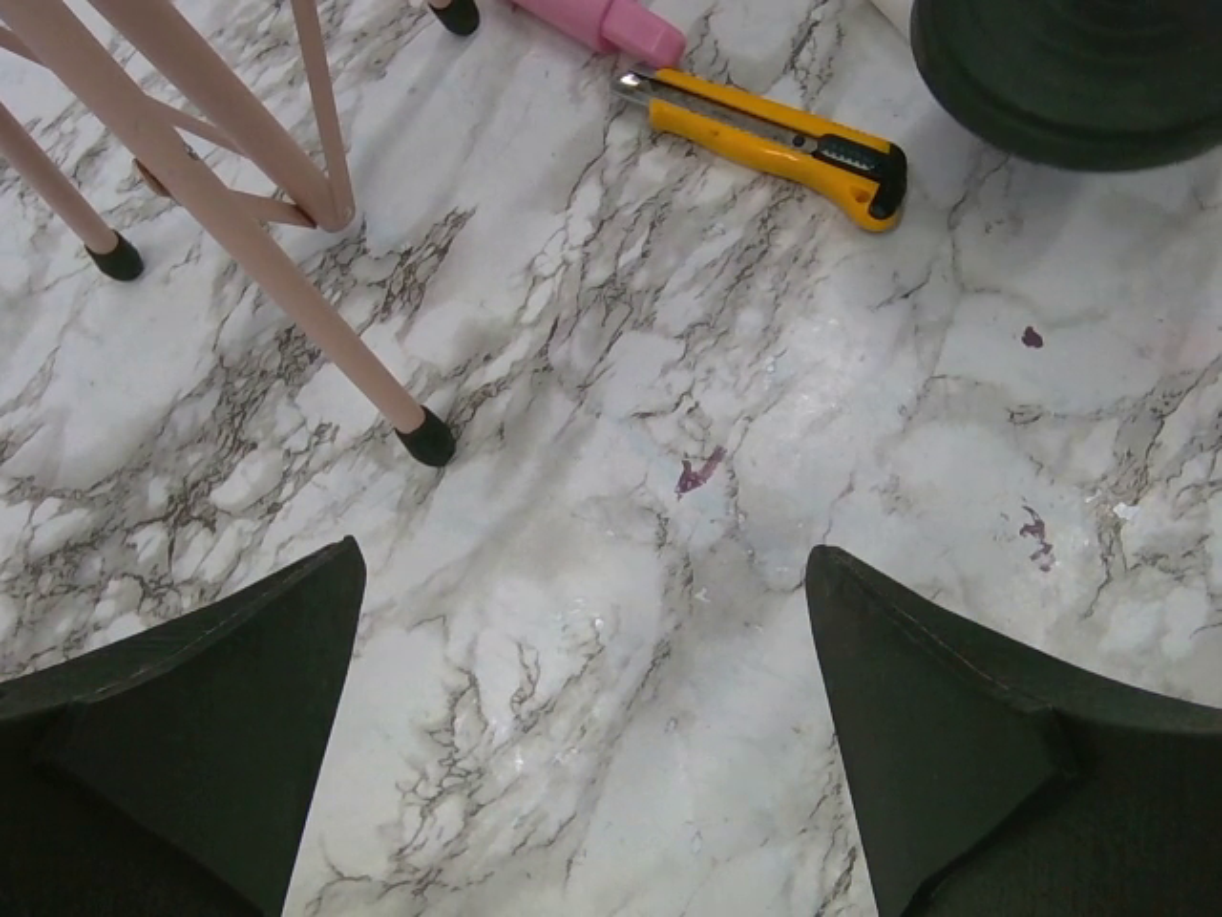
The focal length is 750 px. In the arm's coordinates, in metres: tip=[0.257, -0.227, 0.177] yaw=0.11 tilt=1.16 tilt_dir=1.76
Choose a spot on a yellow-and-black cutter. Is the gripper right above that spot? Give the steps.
Yellow-and-black cutter: at (860, 170)
Spot straight below the gripper: (669, 622)
Offset right in the image ≈ 0.087 m
Offset up in the image ≈ 0.184 m
Image right, in the arm's axes = (cos(yaw), sin(yaw)) = (cos(0.11), sin(0.11)) = (0.994, 0.110)
Image up, in the arm's axes = (-sin(yaw), cos(yaw)) = (-0.110, 0.994)
Move = offset right * image right + offset up * image up = 0.087 * (0.994, 0.110) + 0.184 * (-0.110, 0.994) = (0.066, 0.192) m
Target = tip + move = (0.257, -0.227) + (0.066, 0.192) = (0.323, -0.035) m
Length of the move = sqrt(0.066^2 + 0.192^2) = 0.203 m
Lined up (within 0.02 m)? 0.203 >= 0.02, so no
